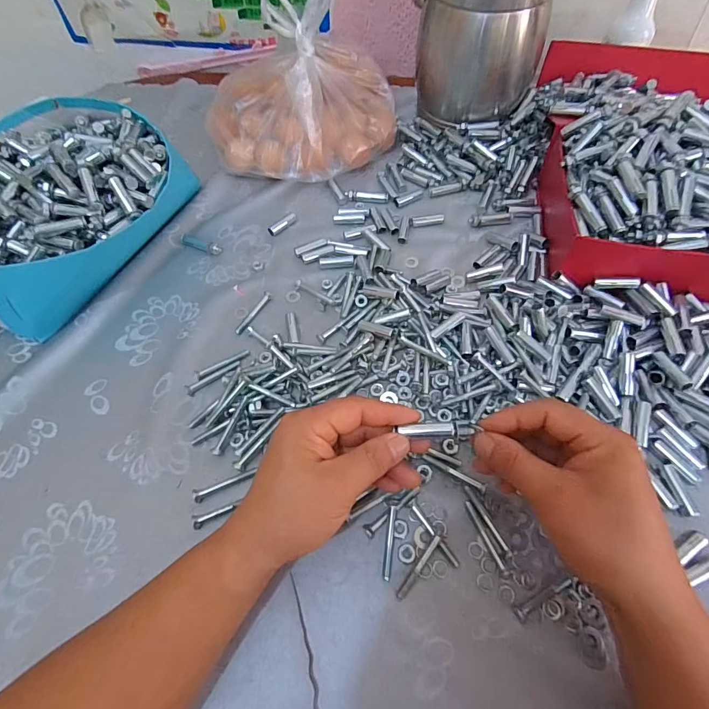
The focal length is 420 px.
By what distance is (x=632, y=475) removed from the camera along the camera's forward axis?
24.1cm

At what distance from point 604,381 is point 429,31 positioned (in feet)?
1.555

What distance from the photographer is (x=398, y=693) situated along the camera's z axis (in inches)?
11.29

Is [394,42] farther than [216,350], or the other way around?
[394,42]

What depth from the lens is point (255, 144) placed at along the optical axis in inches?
21.08

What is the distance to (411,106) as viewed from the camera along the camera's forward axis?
0.627 m

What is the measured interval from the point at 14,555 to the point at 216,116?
0.525 m

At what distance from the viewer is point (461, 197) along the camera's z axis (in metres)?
0.524

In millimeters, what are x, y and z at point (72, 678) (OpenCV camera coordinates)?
(-152, 173, 235)

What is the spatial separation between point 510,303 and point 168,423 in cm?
35.2

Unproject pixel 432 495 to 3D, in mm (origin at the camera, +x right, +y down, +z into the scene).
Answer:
(64, 114, 348)

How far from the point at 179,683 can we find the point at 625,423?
0.373 meters

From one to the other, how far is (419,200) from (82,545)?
496 mm

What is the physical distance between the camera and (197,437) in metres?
0.375

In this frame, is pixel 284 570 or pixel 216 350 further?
pixel 216 350

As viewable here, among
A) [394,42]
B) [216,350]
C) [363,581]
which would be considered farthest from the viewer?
[394,42]

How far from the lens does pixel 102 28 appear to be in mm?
687

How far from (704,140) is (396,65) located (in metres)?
0.491

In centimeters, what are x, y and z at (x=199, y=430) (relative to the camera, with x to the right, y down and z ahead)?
(-14.0, 6.7, 38.2)

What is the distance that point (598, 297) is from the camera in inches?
16.72

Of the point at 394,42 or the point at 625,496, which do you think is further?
the point at 394,42

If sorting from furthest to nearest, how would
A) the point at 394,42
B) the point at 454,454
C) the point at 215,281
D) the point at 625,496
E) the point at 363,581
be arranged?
the point at 394,42 → the point at 215,281 → the point at 454,454 → the point at 363,581 → the point at 625,496

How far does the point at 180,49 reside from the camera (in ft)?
2.301
